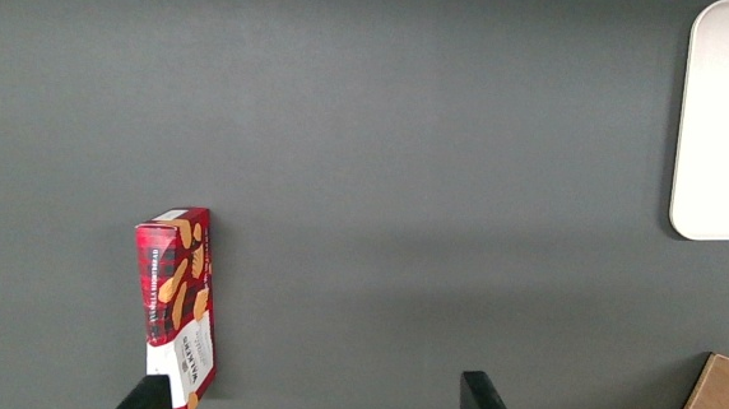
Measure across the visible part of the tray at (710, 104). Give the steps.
Actual size ≈ 25.3 cm
Endpoints: (710, 5), (710, 240)
Size in the image = 240 - 5 = 235 px
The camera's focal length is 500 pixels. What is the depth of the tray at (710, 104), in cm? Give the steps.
Distance from the camera = focal length × actual size / size in the image = 500 × 25.3 / 235 = 53.8 cm
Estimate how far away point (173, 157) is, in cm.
53.4
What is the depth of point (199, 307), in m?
0.526
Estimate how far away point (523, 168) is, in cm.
54.2
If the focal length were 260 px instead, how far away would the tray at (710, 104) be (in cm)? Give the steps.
Distance from the camera = focal length × actual size / size in the image = 260 × 25.3 / 235 = 28.0 cm
